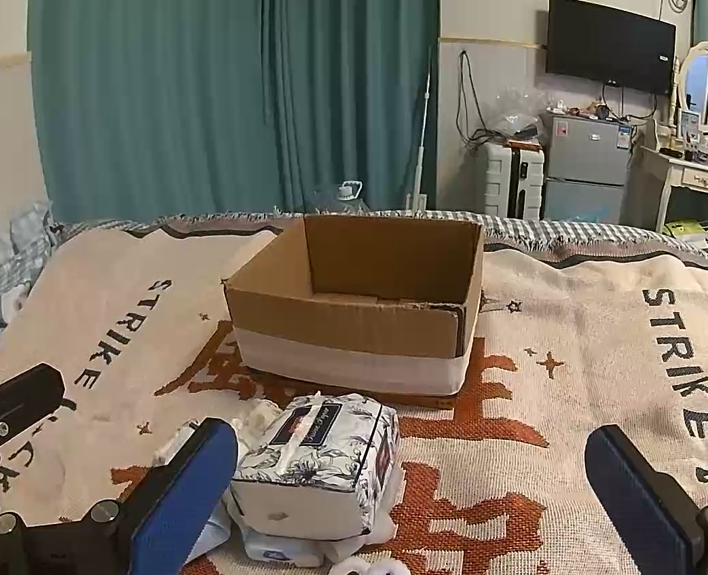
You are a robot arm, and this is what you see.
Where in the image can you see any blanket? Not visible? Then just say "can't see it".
618,390
